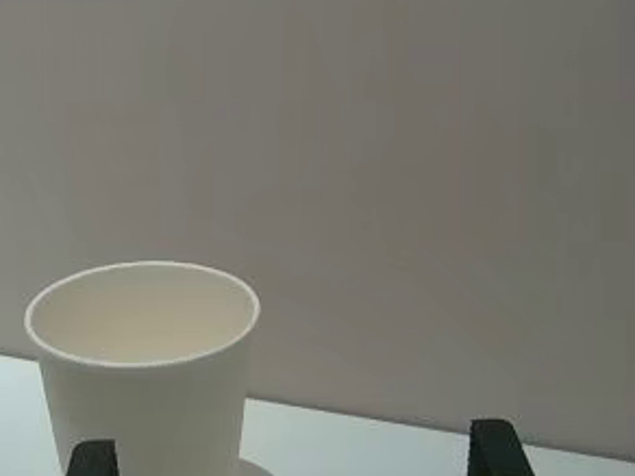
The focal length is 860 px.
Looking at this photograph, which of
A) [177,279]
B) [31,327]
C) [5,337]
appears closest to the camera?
[31,327]

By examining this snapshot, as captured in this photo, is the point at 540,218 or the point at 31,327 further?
the point at 540,218

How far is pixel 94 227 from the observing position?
0.472m

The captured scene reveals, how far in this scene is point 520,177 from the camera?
0.402 meters

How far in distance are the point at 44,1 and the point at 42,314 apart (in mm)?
177

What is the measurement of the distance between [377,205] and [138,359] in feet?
0.453

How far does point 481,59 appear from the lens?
1.261 feet

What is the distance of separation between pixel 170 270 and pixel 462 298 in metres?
0.152

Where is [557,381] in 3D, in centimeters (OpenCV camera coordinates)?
(12.1, 7.2, 44.1)

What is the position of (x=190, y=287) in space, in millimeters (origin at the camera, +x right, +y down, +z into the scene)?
(-55, 21, 370)

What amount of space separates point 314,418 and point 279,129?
0.162 meters

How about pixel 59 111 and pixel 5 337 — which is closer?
pixel 59 111

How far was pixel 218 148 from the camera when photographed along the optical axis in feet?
1.425

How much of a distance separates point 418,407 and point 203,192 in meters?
0.163

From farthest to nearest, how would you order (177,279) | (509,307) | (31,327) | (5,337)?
(5,337)
(509,307)
(177,279)
(31,327)

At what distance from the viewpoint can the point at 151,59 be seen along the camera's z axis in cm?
42.4

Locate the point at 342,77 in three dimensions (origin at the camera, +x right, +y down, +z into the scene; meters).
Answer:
(0.011, -0.076, 0.403)

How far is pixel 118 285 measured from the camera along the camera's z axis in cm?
36.4

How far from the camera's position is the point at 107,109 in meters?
0.441

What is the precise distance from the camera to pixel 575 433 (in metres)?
0.451

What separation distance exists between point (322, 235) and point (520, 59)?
0.430 feet

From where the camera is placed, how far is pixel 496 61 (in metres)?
0.383

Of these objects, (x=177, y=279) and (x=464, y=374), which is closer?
(x=177, y=279)
